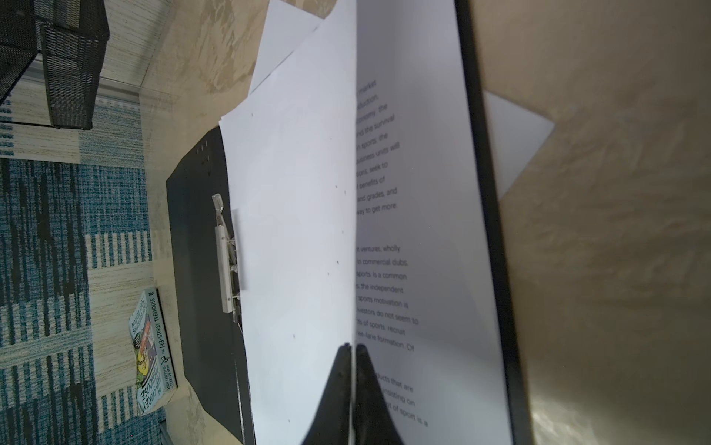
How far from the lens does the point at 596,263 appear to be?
0.08 metres

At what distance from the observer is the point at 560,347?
86mm

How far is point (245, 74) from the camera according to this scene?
0.730 feet

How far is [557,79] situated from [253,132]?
0.20 m

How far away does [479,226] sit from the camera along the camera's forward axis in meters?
0.10

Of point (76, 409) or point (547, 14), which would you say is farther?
point (76, 409)

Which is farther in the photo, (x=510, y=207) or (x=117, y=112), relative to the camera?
(x=117, y=112)

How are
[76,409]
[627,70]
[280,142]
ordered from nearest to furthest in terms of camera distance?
1. [627,70]
2. [280,142]
3. [76,409]

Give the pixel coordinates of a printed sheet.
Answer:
[423,231]

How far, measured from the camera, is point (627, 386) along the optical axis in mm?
76

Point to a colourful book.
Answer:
[152, 347]

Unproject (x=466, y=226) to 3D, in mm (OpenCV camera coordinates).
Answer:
(46, 3, 100)

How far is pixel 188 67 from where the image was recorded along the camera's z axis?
1.061ft

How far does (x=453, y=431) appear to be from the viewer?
11.0cm

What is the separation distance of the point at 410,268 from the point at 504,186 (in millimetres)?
51

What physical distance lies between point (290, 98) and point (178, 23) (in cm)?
31.5

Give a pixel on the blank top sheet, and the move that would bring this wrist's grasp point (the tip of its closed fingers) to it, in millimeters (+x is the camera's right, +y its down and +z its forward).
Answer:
(300, 231), offset (-34, -43, 78)

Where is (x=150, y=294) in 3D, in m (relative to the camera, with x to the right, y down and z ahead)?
(-0.417, 0.144, 0.515)

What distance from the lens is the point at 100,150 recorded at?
558mm

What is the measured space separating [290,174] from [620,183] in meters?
0.16
